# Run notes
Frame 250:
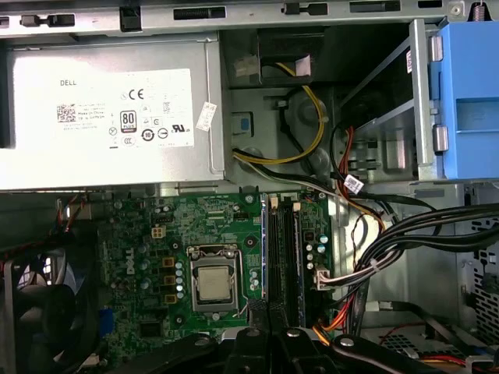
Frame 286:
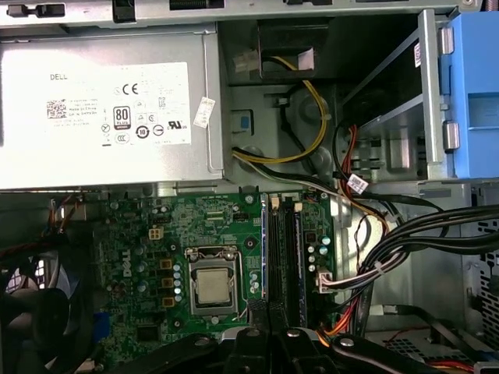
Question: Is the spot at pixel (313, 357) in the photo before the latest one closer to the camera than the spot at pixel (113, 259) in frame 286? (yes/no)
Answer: Yes.

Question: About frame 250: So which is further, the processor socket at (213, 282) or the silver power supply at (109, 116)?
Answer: processor socket

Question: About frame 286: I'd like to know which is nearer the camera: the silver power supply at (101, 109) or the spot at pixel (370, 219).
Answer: silver power supply at (101, 109)

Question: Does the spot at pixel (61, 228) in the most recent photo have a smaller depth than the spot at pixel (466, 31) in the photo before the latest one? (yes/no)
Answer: No.

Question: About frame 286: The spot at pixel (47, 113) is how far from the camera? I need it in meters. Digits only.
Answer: 0.160

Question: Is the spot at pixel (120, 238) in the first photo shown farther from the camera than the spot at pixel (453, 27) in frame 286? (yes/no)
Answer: Yes.

